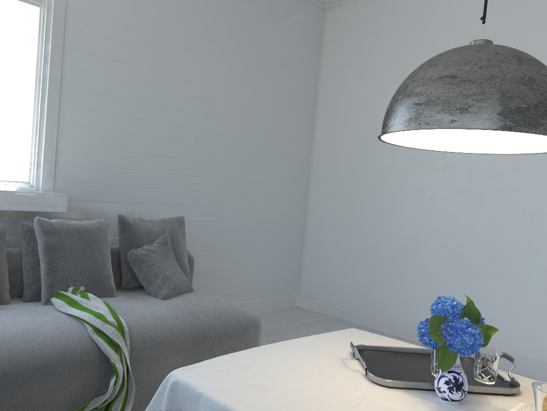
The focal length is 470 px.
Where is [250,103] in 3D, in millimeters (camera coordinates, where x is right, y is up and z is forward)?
(-249, 1180, 5065)

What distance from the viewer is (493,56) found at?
4.42 ft

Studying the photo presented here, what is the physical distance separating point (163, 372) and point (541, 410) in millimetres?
2205

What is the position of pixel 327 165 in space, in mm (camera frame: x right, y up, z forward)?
(642, 585, 5664)

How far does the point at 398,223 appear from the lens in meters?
4.99

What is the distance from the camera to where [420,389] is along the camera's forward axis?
5.59 ft

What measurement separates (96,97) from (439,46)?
3295 mm

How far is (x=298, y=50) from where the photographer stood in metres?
5.53

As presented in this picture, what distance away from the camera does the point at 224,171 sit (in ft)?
16.1

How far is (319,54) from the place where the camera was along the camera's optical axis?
5794mm

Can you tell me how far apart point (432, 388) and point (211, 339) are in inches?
69.9

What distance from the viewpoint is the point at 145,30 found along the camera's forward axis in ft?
13.5

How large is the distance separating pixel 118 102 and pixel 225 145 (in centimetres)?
122

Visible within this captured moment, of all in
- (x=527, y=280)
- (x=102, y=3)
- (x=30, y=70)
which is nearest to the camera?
(x=30, y=70)

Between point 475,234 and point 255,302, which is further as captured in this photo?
point 255,302

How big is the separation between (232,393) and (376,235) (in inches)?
152

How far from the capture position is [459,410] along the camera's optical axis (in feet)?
5.13

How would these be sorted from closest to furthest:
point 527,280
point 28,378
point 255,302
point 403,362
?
point 403,362 → point 28,378 → point 527,280 → point 255,302

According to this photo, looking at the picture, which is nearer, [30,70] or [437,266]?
[30,70]

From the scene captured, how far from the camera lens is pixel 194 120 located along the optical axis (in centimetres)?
458

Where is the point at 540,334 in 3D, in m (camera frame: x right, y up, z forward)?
(2.27, -1.02, 4.03)

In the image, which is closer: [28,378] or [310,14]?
[28,378]

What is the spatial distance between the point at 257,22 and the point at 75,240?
3.08 metres
